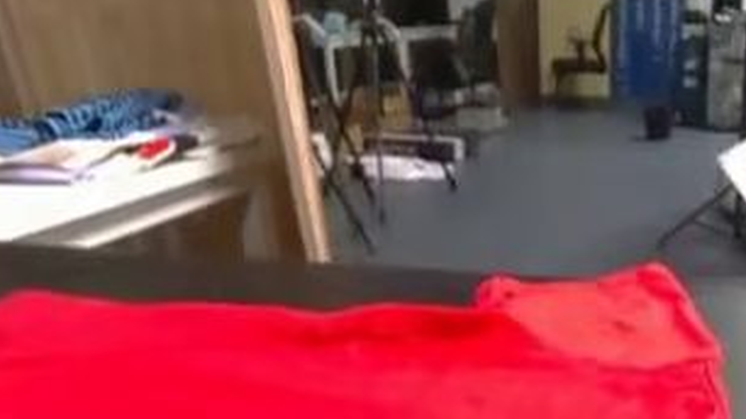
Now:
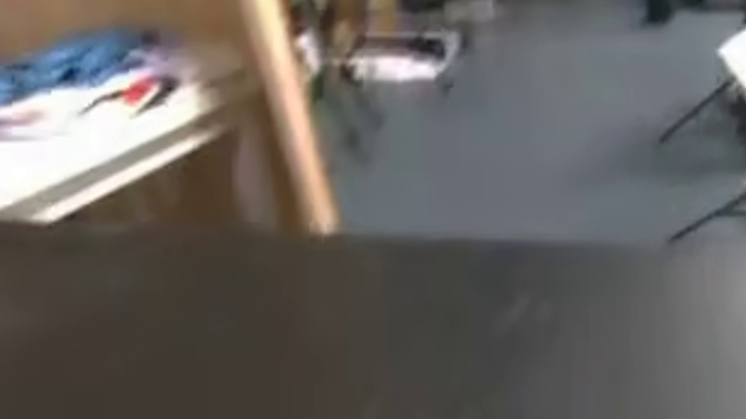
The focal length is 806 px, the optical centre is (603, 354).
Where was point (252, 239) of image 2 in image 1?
[258, 267]
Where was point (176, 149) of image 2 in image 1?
[187, 205]
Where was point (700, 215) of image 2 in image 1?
hidden
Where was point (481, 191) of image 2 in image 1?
hidden
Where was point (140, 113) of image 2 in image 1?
[155, 167]
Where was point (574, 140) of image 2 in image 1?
[573, 239]
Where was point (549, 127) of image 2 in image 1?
[550, 228]
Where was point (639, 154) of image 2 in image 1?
[637, 255]
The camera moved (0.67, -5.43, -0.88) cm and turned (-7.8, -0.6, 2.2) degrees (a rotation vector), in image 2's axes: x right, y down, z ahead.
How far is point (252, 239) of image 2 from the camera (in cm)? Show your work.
Match in image 1: (258, 267)
Lens distortion: small
Corrected for the turn = (258, 267) rotated by (7.8, 0.6, -2.2) degrees = (255, 168)
Parallax in y = 168 - 239 = -71 px
Pixels from centre = 168 - 354 = -186 px
Depth = (focal length * move down - pixels from centre * move ahead) / parallax = (806 * (-5.43) - (-186) * (-0.88)) / (-71) = (-4376.58 - 163.68) / (-71) = -4540.26 / (-71) = 63.9 cm
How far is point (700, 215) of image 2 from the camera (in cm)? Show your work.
Match in image 1: hidden, so can't triangulate
Depth ~ 262.7 cm
